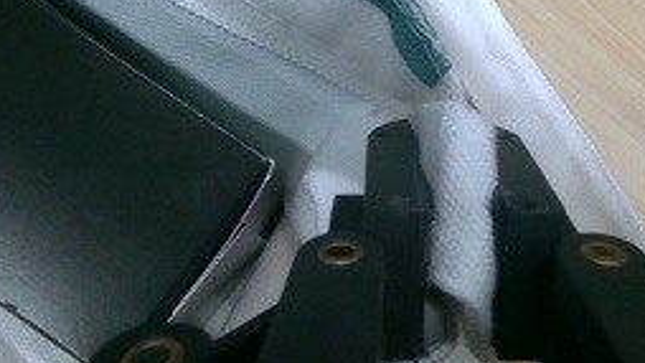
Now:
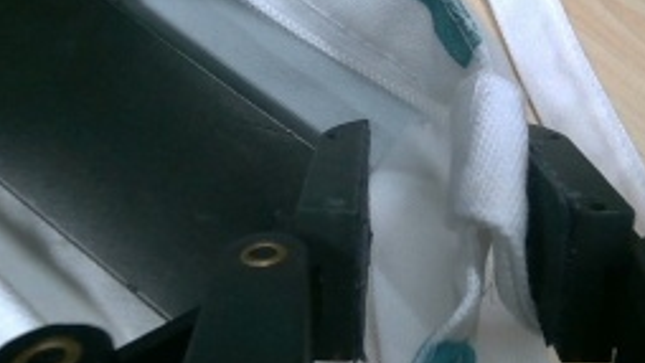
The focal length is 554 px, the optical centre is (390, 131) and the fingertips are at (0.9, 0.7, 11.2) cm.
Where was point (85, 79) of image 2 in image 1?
out of view
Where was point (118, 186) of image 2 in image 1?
out of view
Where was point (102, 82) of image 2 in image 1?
out of view
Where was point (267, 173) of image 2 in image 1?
[175, 164]
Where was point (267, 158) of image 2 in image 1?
[174, 147]
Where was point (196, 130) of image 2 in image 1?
[87, 115]
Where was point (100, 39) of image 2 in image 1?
out of view
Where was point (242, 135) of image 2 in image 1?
[143, 120]
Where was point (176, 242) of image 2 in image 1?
[65, 250]
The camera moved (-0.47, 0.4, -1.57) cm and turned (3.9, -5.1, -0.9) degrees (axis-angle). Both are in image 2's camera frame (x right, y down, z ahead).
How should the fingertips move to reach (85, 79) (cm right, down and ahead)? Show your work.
Same point in image 1: out of view, so can't triangulate
Depth ≈ 13.2 cm
Right of the camera = (x - centre x) · depth / focal length = (85 - 390) · 13.2 / 554 = -7.3 cm
Down from the camera = (y - centre y) · depth / focal length = (79 - 131) · 13.2 / 554 = -1.2 cm
From the fingertips = (right, down, depth) - fingertips = (-7.3, -1.2, 13.2) - (0.9, 0.7, 11.2) = (-8.2, -1.9, 2.0) cm
Between the fingers? no
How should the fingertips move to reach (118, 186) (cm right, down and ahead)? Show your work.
Same point in image 1: out of view, so can't triangulate
Depth ≈ 12.4 cm
Right of the camera = (x - centre x) · depth / focal length = (118 - 390) · 12.4 / 554 = -6.1 cm
Down from the camera = (y - centre y) · depth / focal length = (186 - 131) · 12.4 / 554 = 1.2 cm
From the fingertips = (right, down, depth) - fingertips = (-6.1, 1.2, 12.4) - (0.9, 0.7, 11.2) = (-7.0, 0.5, 1.2) cm
Between the fingers? no
